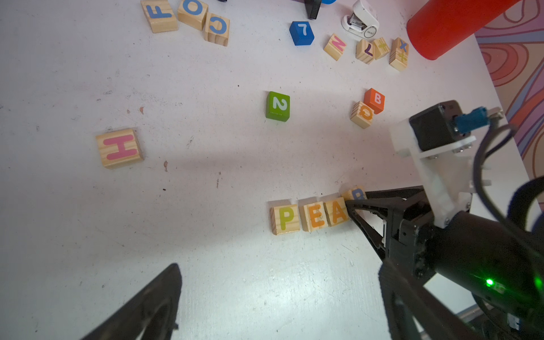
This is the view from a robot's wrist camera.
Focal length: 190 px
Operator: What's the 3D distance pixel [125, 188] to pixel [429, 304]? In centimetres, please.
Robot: roughly 23.5 cm
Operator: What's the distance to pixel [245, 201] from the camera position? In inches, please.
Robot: roughly 8.8 in
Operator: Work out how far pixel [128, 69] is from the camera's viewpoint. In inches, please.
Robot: roughly 8.4 in
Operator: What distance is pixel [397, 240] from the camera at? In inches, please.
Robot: roughly 6.9 in
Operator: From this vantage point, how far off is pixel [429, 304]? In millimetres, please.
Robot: roughly 67 mm
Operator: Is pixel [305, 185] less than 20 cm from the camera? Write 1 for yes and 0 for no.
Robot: 0
